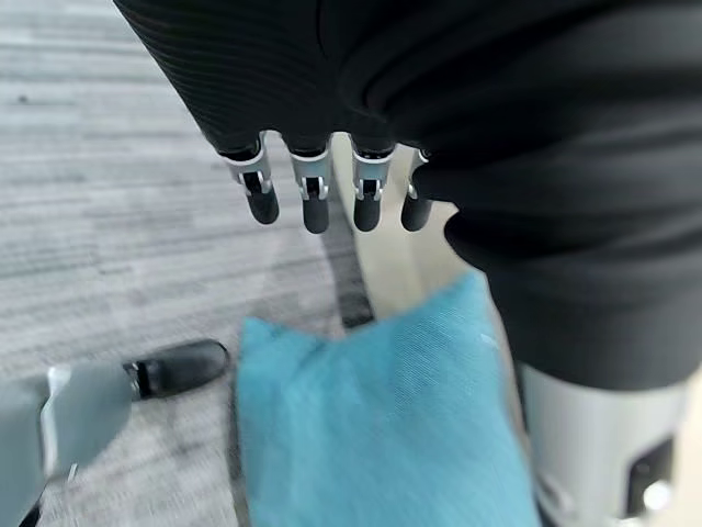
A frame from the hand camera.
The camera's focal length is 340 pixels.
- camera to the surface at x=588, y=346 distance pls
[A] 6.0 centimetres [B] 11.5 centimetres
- A
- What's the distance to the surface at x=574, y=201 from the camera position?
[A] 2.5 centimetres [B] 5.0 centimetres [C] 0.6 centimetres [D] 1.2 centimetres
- B
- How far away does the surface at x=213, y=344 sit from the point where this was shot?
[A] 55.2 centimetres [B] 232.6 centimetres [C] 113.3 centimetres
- A
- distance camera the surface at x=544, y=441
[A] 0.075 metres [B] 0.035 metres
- A
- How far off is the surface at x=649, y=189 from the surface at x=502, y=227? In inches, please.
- 0.8 inches
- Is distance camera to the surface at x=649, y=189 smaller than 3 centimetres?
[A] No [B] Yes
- A
